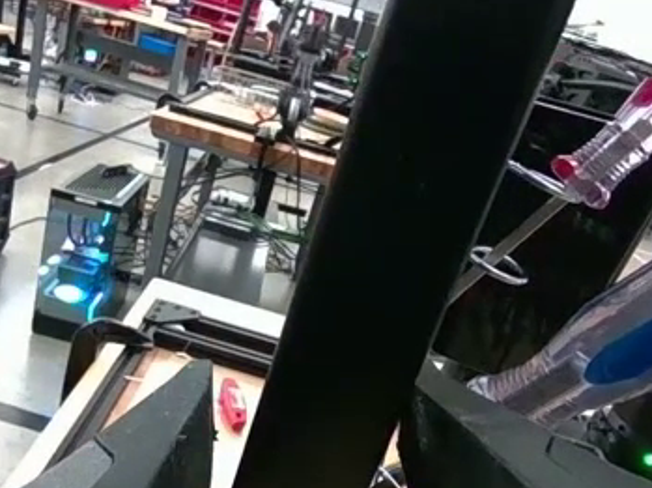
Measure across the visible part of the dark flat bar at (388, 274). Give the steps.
Real span ≈ 2.0 cm
Edges: (310, 242), (445, 298)
Span in pixels = √((445 - 310)² + (298 - 242)²) = 146 px
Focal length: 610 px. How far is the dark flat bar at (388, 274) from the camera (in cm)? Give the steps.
Depth = focal length × real span / span in pixels = 610 × 2.0 / 146 = 8.4 cm
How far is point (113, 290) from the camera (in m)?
2.095
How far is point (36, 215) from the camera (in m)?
2.817
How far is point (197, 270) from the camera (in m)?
2.526
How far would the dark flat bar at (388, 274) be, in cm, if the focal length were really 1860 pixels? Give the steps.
Depth = focal length × real span / span in pixels = 1860 × 2.0 / 146 = 25.5 cm
